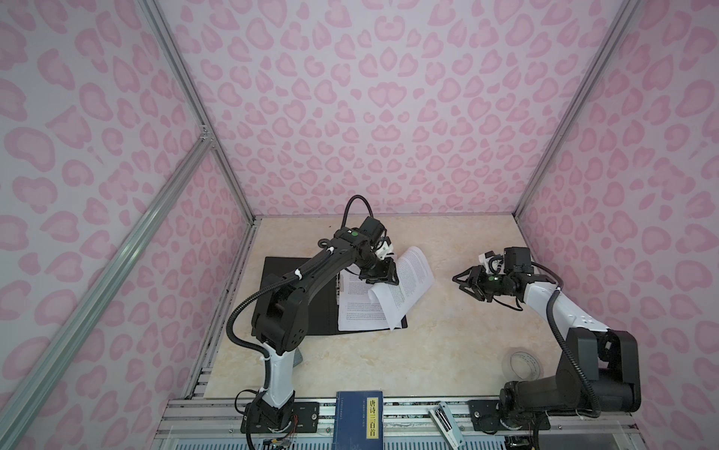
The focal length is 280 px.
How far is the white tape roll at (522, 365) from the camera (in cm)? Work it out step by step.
Physical span ~ 11.6 cm
Edge pixels: (501, 365), (542, 365)
Apparent span = 542 - 501 = 41 px
Distance = focal length * physical span / apparent span = 280 * 11.6 / 41 = 79.2 cm
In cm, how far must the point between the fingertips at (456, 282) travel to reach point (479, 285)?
10.6
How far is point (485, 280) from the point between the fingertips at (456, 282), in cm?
11.3
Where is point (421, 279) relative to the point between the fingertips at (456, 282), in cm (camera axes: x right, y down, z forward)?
-9.7, 0.2, 7.1
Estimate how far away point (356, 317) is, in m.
0.929
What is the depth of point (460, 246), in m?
1.122
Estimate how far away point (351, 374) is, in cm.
82.2
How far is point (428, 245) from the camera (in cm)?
113.0
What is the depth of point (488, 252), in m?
0.862
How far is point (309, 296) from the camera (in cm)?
50.2
